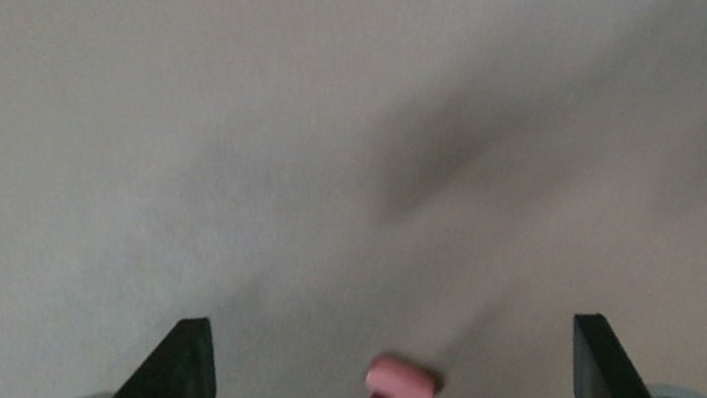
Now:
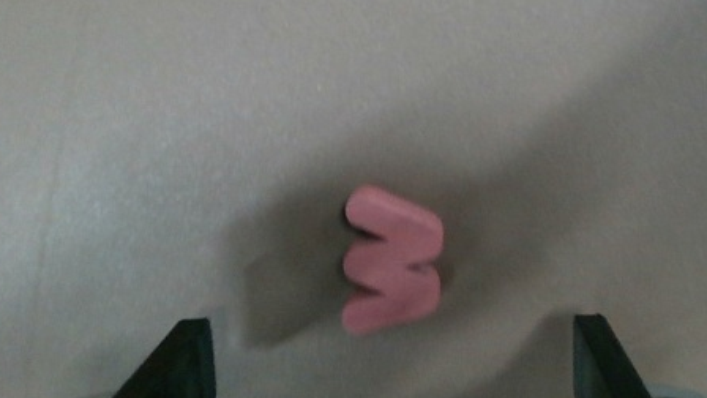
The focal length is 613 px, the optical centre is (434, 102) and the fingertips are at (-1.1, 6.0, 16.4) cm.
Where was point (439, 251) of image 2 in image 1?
out of view
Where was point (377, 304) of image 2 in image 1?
out of view
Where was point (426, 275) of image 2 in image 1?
out of view
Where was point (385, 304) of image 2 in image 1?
out of view
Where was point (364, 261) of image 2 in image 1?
out of view
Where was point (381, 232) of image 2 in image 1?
[390, 395]
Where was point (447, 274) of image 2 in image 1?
out of view
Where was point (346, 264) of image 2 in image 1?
out of view
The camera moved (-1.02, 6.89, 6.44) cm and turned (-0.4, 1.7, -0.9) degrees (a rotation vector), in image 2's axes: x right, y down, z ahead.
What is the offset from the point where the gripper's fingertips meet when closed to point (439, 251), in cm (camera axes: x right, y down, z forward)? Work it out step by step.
In image 1: out of view, so can't triangulate
Depth by eye ~ 14.9 cm
Right of the camera = (x - centre x) * depth / focal length = (439 - 434) * 14.9 / 613 = 0.1 cm
Down from the camera = (y - centre y) * depth / focal length = (251 - 102) * 14.9 / 613 = 3.6 cm
Offset = (right, down, depth) - fingertips = (0.1, 3.6, 14.9) - (-1.1, 6.0, 16.4) = (1.2, -2.4, -1.5) cm
Between the fingers? no
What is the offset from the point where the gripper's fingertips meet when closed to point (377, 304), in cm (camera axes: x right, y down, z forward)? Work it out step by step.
In image 1: out of view, so can't triangulate
Depth by eye ~ 15.1 cm
Right of the camera = (x - centre x) * depth / focal length = (377 - 434) * 15.1 / 613 = -1.4 cm
Down from the camera = (y - centre y) * depth / focal length = (304 - 102) * 15.1 / 613 = 5.0 cm
Offset = (right, down, depth) - fingertips = (-1.4, 5.0, 15.1) - (-1.1, 6.0, 16.4) = (-0.3, -1.0, -1.3) cm
Between the fingers? maybe
